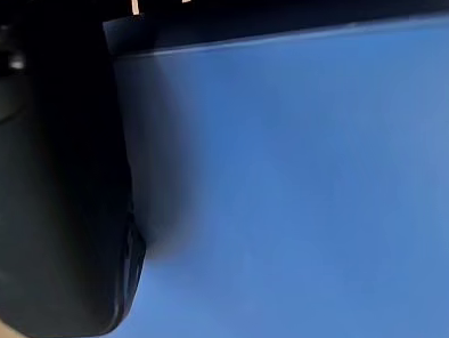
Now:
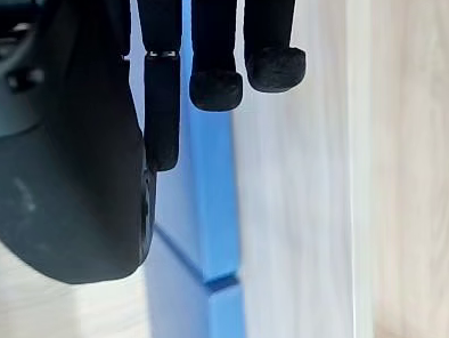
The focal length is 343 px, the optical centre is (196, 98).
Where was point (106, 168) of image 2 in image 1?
on the gripper
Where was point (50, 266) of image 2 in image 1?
on the gripper
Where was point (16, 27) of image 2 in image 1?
on the gripper
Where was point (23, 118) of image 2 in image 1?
on the gripper
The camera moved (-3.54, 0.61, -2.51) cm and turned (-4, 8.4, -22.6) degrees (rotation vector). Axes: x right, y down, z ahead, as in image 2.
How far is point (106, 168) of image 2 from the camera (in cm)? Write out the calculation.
Match in image 1: it moves with the camera, so can't triangulate
Estimated depth ≈ 6.0 cm
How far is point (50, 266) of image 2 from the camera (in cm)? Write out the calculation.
Match in image 1: it moves with the camera, so can't triangulate
Estimated depth ≈ 6.6 cm
